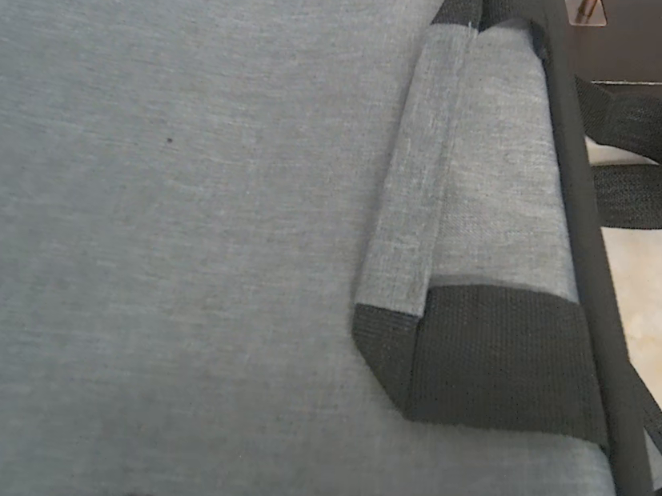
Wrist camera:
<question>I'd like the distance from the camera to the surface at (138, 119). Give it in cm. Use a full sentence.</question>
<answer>The surface at (138, 119) lies at roughly 18.8 cm from the camera.</answer>
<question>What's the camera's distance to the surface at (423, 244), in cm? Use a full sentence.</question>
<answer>In this image, the depth of the surface at (423, 244) is roughly 15.1 cm.</answer>
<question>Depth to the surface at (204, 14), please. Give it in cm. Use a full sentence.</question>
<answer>The distance from the camera to the surface at (204, 14) is 21.4 cm.</answer>
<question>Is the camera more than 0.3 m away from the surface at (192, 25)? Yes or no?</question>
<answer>no</answer>
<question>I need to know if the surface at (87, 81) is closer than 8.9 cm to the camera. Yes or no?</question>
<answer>no</answer>
